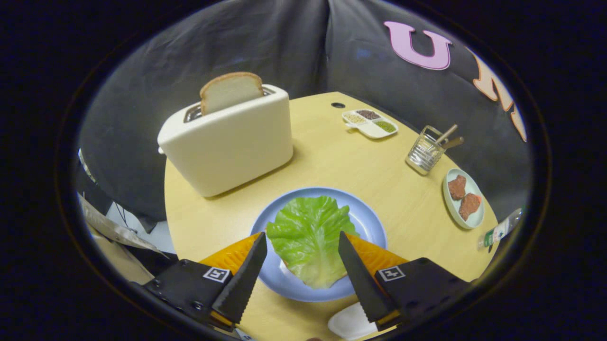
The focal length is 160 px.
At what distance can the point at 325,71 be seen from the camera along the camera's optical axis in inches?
25.45

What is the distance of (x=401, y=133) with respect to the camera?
432 millimetres

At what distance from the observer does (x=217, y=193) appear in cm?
26.3

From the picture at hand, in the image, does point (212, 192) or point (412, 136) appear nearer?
point (212, 192)

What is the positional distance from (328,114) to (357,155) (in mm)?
232

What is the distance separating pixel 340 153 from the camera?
0.365 metres

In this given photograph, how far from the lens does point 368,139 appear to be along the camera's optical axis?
15.84 inches

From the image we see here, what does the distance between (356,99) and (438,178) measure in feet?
1.712

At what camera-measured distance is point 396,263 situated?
0.077 m

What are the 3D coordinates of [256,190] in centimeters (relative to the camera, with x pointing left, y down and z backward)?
(9.8, 3.0, -28.9)

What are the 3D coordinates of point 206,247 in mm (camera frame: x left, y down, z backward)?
(180, 144, -205)

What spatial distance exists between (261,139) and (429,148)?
356mm

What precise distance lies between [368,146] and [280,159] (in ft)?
0.771

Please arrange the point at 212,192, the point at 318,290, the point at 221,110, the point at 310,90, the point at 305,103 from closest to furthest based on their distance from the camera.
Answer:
the point at 318,290 < the point at 221,110 < the point at 212,192 < the point at 305,103 < the point at 310,90

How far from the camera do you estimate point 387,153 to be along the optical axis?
1.210 feet

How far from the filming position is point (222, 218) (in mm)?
245

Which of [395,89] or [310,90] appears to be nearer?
[395,89]
